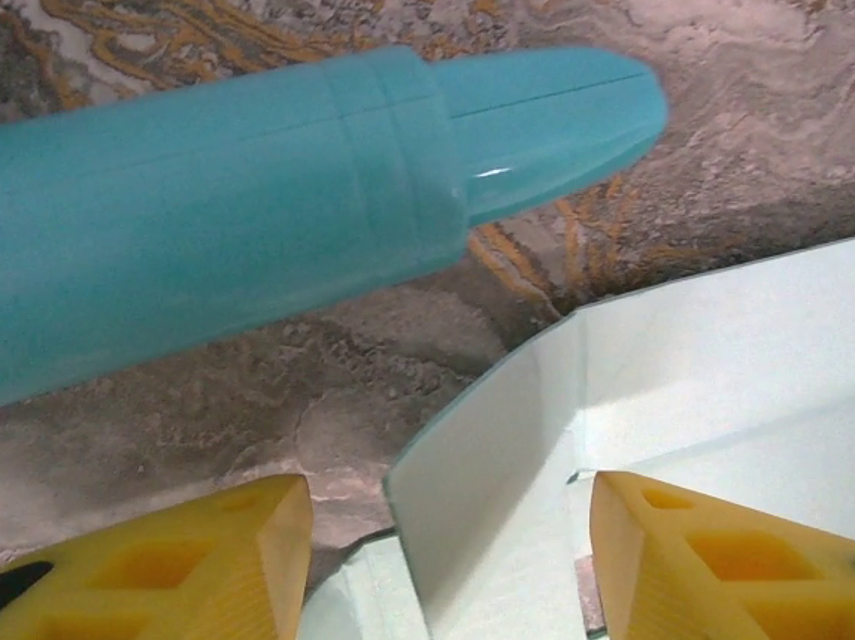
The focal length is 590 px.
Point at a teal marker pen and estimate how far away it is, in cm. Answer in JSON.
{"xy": [133, 230], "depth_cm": 6.5}
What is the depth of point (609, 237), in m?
0.112
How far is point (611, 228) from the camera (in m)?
0.111
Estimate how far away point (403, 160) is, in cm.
7.1
